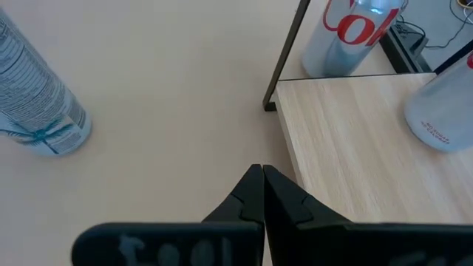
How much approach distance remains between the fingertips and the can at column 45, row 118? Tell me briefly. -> I'd say 0.068 m.
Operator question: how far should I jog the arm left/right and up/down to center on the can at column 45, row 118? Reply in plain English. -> 0.152 m to the left and 0.006 m up to line up with the can at column 45, row 118.
